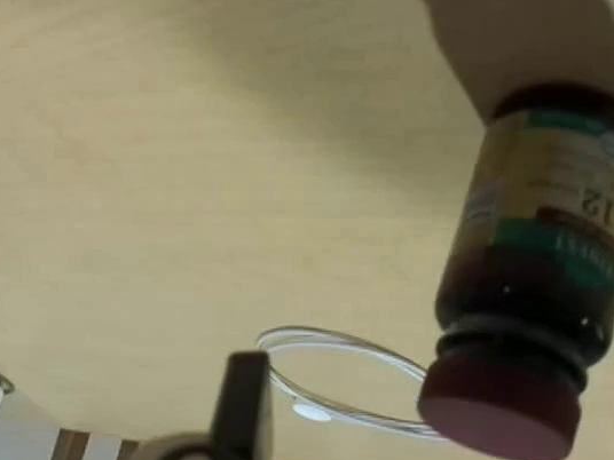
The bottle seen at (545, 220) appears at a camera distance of 0.210 m.
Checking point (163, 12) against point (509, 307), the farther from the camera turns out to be point (163, 12).
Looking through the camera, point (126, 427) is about 0.844 m away.
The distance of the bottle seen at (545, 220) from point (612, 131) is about 0.038 m.
